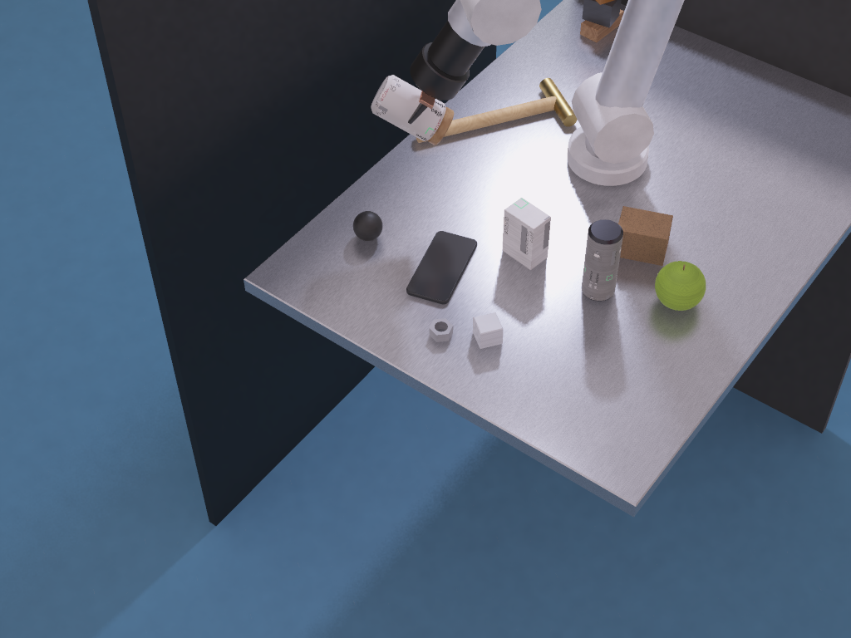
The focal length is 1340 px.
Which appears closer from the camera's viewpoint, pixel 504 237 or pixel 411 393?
pixel 504 237

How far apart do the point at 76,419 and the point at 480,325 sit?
4.582 feet

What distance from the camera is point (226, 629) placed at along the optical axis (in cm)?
272.1

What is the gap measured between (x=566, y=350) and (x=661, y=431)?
0.20m

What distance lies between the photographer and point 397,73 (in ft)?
8.67

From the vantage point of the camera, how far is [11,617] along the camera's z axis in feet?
8.99

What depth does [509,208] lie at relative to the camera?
2107 mm

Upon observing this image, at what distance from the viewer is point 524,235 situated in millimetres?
2102

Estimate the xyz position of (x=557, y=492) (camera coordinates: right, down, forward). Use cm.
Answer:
(28.9, 38.0, 293.6)

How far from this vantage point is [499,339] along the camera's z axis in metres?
2.03

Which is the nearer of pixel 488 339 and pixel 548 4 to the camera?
pixel 488 339

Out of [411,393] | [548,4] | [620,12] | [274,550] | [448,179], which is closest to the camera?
[448,179]

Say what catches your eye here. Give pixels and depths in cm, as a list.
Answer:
- jar [403,105]: 208.7 cm
- ball [367,226]: 215.6 cm

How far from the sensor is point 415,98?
6.868ft

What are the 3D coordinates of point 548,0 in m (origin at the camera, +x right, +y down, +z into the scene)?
(0.382, -0.987, 4.146)

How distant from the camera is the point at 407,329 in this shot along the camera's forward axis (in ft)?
6.77

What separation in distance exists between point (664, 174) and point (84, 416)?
1509 mm

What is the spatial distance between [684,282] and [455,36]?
0.51 meters
